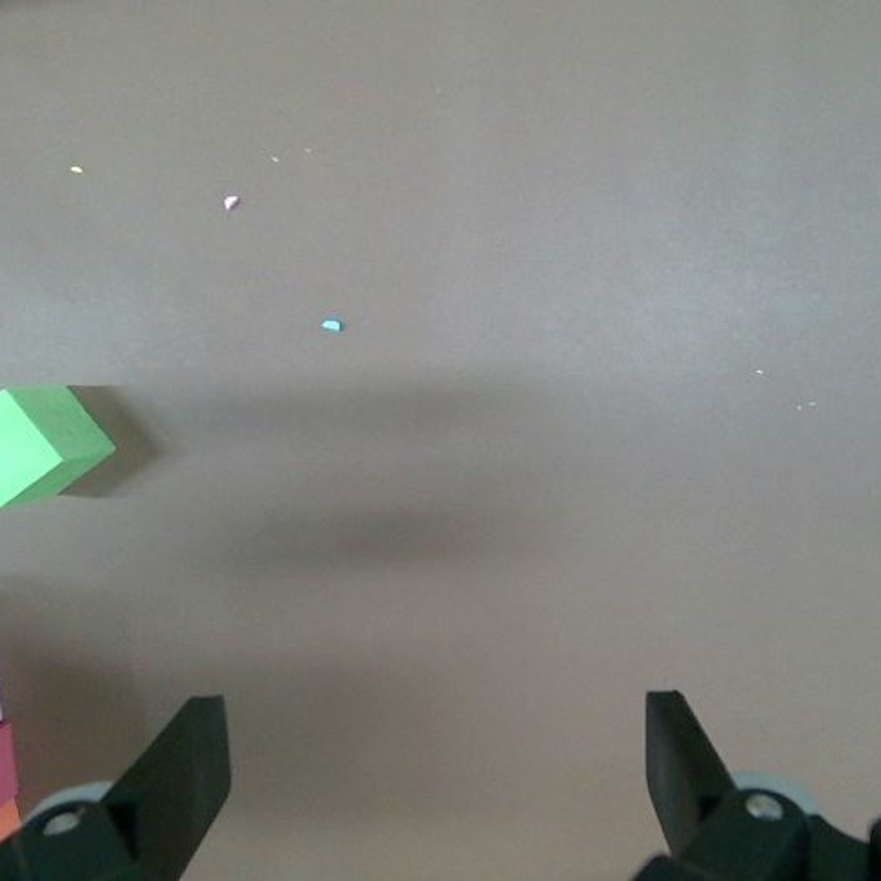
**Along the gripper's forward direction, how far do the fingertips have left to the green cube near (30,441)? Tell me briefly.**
29.4 centimeters in the pointing direction.

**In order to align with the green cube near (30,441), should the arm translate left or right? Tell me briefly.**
Left.

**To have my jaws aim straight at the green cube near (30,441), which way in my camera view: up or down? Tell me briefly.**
The answer is up.

